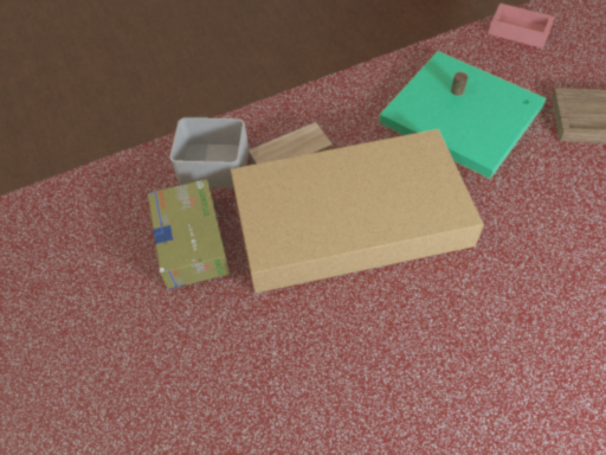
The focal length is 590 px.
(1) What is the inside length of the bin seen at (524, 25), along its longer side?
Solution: 0.06 m
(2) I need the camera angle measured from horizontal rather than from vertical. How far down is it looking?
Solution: 57 degrees
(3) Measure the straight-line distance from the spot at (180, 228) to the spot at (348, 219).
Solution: 0.18 m
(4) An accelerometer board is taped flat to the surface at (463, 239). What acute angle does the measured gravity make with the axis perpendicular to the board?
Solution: 90 degrees
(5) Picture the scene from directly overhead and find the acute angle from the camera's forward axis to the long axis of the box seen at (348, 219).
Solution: 80 degrees
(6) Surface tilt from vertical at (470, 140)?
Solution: 90 degrees
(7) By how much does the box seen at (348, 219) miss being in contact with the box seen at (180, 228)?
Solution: 0.02 m
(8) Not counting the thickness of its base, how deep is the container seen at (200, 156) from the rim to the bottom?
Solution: 0.04 m
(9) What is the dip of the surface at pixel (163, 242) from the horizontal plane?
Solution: 0 degrees
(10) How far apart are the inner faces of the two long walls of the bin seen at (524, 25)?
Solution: 0.03 m
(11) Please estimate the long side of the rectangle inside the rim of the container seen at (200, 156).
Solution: 0.07 m
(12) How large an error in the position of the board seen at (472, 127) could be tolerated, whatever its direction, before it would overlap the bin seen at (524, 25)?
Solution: 0.09 m
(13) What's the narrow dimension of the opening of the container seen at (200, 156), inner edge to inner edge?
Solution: 0.06 m
